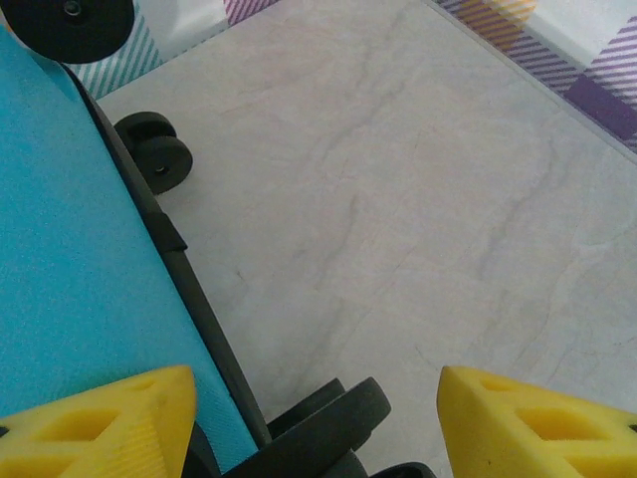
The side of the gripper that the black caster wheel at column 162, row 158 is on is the left.
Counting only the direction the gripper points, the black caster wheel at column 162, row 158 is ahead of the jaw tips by 24.4 cm.
